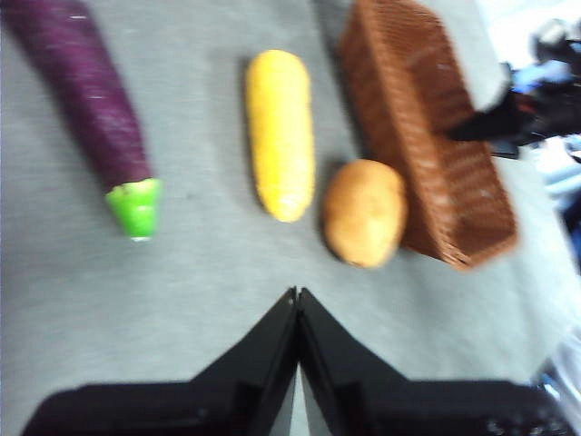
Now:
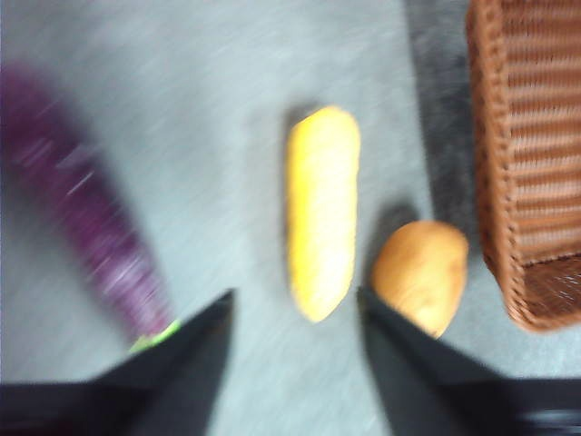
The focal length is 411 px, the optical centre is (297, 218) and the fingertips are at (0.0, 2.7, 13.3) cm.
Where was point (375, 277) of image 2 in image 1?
[326, 204]
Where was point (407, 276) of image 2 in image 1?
[355, 193]
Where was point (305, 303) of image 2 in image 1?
[274, 202]
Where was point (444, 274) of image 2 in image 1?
[385, 190]
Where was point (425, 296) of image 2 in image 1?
[372, 207]
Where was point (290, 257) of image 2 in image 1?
[256, 164]
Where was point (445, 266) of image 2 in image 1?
[385, 184]
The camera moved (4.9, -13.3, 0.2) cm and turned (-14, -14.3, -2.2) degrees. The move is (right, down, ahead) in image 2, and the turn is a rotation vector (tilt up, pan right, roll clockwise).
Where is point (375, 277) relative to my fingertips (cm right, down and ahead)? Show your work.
In image 1: (326, 204)
Lens distortion: small
Corrected for the turn = (326, 204) rotated by (14, 14.3, 2.2) degrees = (440, 100)
Shift in y = 100 - 277 = -177 px
Pixels from centre = 100 - 218 = -118 px
Depth = (focal length * move down - pixels from centre * move ahead) / shift = (411 * (-13.3) - (-118) * 0.2) / (-177) = (-5466.3 - (-23.6)) / (-177) = -5442.7 / (-177) = 30.7 cm
Right of the camera = (x - centre x) * depth / focal length = (375 - 297) * 30.7 / 411 = 5.8 cm
Down from the camera = (y - centre y) * depth / focal length = (277 - 218) * 30.7 / 411 = 4.4 cm
From the fingertips = (right, down, depth) - fingertips = (5.8, 4.4, 30.7) - (0.0, 2.7, 13.3) = (5.8, 1.7, 17.4) cm
Between the fingers? no
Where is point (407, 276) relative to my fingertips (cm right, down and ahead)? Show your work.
In image 1: (355, 193)
Lens distortion: small
Corrected for the turn = (355, 193) rotated by (14, 14.3, 2.2) degrees = (475, 87)
Shift in y = 87 - 276 = -189 px
Pixels from centre = 87 - 218 = -131 px
Depth = (focal length * move down - pixels from centre * move ahead) / shift = (411 * (-13.3) - (-131) * 0.2) / (-189) = (-5466.3 - (-26.2)) / (-189) = -5440.1 / (-189) = 28.8 cm
Right of the camera = (x - centre x) * depth / focal length = (407 - 297) * 28.8 / 411 = 7.7 cm
Down from the camera = (y - centre y) * depth / focal length = (276 - 218) * 28.8 / 411 = 4.1 cm
From the fingertips = (right, down, depth) - fingertips = (7.7, 4.1, 28.8) - (0.0, 2.7, 13.3) = (7.7, 1.4, 15.5) cm
Between the fingers? no
